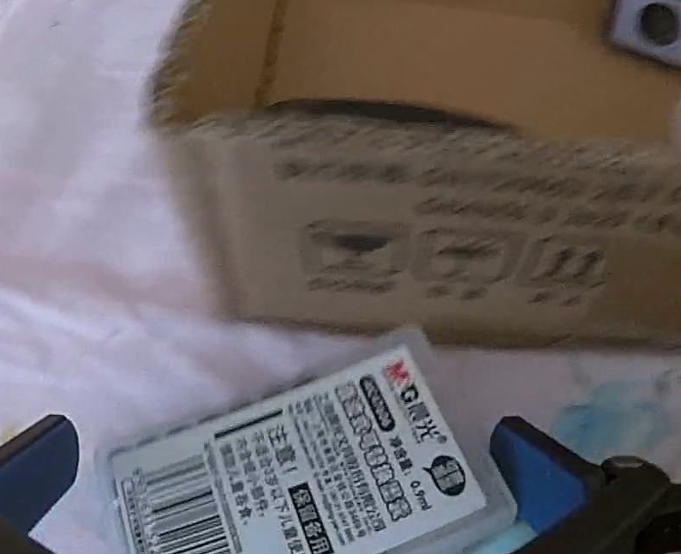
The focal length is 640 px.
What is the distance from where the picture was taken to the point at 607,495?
0.085m

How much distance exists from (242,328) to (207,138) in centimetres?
7.6

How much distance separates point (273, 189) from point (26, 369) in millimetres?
97

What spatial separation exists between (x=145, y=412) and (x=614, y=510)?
120mm

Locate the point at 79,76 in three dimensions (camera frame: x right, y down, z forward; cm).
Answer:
(-9.9, -7.7, 22.2)

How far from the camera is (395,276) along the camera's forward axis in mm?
143

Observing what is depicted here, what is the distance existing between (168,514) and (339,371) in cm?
5.6

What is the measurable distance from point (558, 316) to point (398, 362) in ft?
0.139

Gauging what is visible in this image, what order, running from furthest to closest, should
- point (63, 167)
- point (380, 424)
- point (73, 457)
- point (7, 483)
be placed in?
point (63, 167) → point (380, 424) → point (73, 457) → point (7, 483)

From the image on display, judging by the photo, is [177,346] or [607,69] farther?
[607,69]

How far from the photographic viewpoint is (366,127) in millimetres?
108

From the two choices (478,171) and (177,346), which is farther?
(177,346)

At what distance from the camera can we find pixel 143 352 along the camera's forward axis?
16.7cm

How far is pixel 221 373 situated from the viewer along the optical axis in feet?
0.544

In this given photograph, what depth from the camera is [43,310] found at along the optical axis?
17.2cm

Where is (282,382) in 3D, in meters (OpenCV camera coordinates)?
(-0.015, 0.028, 0.165)

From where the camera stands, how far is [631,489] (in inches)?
3.38

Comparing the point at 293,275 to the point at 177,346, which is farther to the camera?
the point at 177,346

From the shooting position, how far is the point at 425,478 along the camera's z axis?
14.6 centimetres

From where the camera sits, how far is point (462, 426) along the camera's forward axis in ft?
0.522

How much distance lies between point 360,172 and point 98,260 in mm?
102

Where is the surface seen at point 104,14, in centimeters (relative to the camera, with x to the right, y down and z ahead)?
(-9.9, -11.2, 24.2)

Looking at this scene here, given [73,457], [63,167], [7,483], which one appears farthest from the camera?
[63,167]
